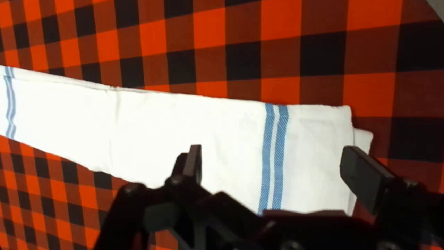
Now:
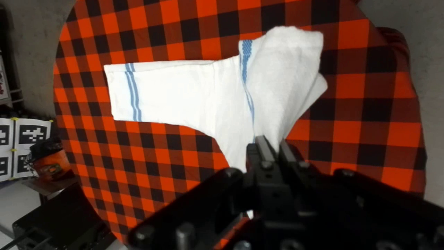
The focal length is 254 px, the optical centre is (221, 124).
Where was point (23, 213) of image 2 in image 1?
out of view
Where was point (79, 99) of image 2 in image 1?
out of view
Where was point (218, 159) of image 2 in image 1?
hidden
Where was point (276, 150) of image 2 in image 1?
on the gripper
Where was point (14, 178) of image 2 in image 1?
out of view
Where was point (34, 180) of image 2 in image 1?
out of view
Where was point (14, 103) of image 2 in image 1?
out of view
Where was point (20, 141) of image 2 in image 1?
out of view
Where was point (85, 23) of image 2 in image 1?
out of view
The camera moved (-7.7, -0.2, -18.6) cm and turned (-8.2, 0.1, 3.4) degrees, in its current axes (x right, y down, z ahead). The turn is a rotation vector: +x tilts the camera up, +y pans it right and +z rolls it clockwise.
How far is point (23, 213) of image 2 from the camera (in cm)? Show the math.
Match in image 1: out of view, so can't triangulate
Depth by eye ~ 189.3 cm
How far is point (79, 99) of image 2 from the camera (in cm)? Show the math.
Match in image 1: out of view, so can't triangulate
Depth by eye ~ 70.0 cm
